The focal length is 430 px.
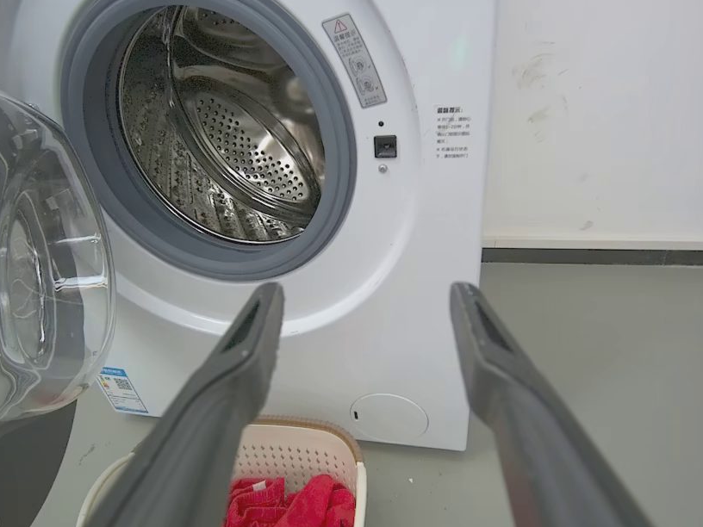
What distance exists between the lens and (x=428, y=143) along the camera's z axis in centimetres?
40.2

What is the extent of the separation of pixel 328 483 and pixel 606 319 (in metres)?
0.688

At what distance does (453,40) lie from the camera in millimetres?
354

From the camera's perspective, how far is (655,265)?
102.6 cm

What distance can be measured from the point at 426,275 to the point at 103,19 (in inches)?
16.53

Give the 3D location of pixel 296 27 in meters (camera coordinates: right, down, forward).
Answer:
(-0.050, -0.216, 0.394)

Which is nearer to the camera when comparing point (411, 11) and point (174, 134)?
point (411, 11)

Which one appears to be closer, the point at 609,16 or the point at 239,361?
the point at 239,361

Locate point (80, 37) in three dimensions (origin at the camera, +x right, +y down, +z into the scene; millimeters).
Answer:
(-279, -233, 440)

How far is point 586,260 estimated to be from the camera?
1.057m

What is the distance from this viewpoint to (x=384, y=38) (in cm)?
37.7

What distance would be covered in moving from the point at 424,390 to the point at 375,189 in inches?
11.31

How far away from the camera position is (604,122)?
89.3cm

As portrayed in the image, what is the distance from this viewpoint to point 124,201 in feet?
1.800

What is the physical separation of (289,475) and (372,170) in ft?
1.460

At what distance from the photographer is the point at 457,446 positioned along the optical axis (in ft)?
2.074

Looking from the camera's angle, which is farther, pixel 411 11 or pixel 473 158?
pixel 473 158

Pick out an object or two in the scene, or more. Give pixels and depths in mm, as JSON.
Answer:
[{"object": "washing machine", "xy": [415, 310], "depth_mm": 506}, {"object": "warning-triangle sticker", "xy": [356, 61], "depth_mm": 397}, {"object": "blue label", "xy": [121, 390], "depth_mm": 722}]
